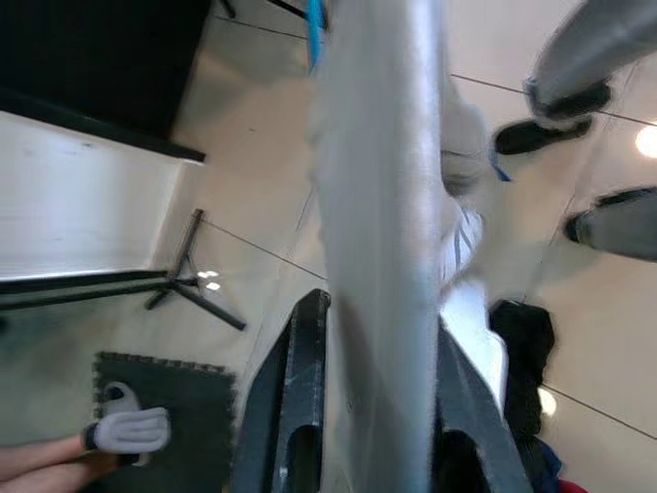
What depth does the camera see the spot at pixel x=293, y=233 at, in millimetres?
approximately 1104 millimetres
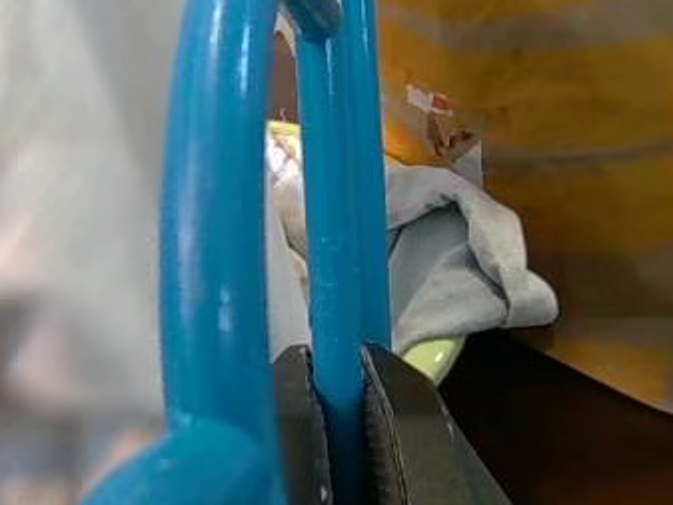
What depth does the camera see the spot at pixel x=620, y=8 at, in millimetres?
approximately 309 millimetres
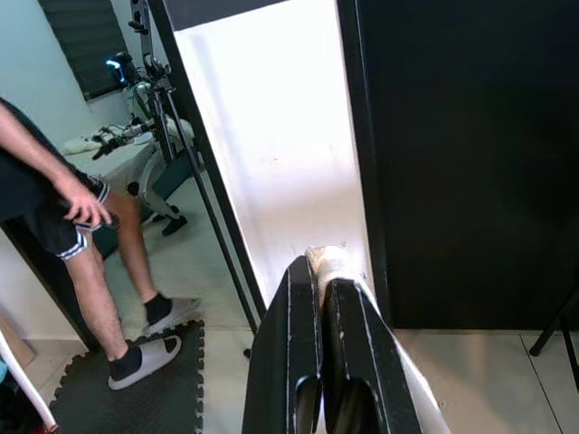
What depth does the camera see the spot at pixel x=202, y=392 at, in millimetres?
approximately 1140 millimetres
